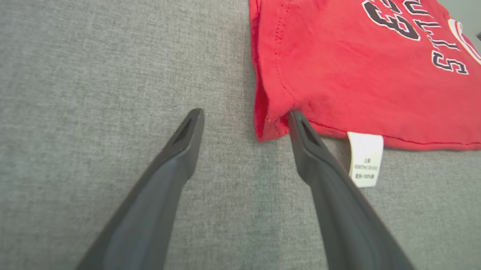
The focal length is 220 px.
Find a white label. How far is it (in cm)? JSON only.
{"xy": [367, 144], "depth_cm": 12.9}
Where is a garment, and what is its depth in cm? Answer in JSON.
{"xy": [367, 61], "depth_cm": 17.5}
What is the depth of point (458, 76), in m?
0.223
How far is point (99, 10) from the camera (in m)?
0.109
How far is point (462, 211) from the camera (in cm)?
14.9
